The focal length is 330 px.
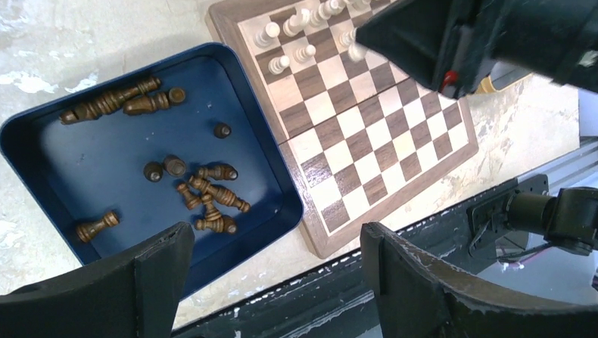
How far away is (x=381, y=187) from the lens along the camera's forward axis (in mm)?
397

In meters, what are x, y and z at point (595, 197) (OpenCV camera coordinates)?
(0.382, 0.037, 0.416)

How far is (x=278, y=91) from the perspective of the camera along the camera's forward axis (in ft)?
1.079

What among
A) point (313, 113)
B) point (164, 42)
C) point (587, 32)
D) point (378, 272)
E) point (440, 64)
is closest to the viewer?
point (378, 272)

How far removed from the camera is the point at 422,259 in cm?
9.7

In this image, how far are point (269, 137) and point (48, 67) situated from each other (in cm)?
19.2

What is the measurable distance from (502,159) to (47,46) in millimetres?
610

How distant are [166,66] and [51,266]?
0.665 ft

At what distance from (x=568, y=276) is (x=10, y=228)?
877 mm

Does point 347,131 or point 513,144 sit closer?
point 347,131

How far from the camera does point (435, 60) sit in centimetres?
21.0

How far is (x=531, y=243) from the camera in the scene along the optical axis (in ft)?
1.862

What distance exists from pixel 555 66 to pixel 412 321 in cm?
15.3

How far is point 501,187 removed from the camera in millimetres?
532

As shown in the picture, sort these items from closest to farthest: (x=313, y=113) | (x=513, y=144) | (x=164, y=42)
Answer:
(x=164, y=42), (x=313, y=113), (x=513, y=144)

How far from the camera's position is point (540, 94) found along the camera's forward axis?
1.841ft

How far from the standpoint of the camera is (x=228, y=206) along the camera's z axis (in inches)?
12.99

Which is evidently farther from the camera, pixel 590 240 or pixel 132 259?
pixel 590 240

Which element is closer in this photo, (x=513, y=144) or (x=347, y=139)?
(x=347, y=139)

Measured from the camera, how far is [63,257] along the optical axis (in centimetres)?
28.3

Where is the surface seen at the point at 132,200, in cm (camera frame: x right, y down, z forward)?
(-15.6, 3.0, 30.1)

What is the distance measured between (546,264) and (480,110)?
34.2cm

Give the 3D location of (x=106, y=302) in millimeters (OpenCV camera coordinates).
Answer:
(-47, 32, 78)
